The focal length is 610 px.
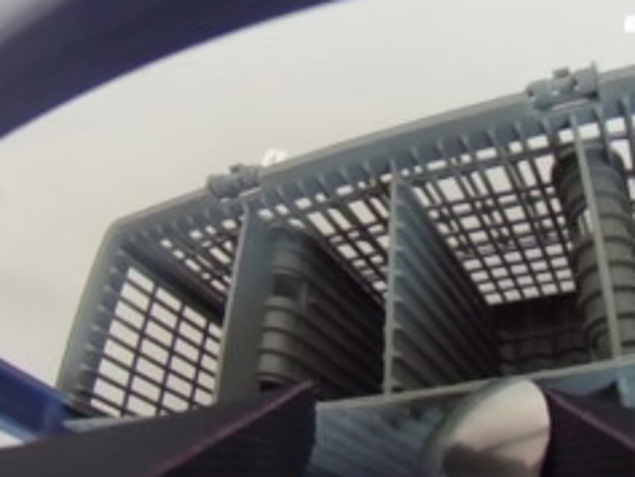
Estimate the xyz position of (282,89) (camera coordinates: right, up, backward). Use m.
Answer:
(-0.026, 0.104, -0.422)

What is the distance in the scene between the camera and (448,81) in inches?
13.33

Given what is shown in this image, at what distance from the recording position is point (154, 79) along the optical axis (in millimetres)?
551

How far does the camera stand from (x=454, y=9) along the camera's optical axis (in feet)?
1.233

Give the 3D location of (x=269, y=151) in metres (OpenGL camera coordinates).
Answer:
(-0.032, 0.056, -0.390)

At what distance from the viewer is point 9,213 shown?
0.582 meters

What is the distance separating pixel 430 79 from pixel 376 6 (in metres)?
0.112

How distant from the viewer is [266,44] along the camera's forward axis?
0.474 metres

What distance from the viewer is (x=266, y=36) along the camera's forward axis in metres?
0.481

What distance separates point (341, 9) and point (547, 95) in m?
0.308

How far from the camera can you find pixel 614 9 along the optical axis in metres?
0.304

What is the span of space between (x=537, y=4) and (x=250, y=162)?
208 mm

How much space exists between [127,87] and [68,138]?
0.085 metres

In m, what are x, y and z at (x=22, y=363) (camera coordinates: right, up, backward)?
(-0.229, -0.092, -0.422)

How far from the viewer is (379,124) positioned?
35.0 cm

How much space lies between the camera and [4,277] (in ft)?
1.682

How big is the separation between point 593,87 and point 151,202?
335 millimetres
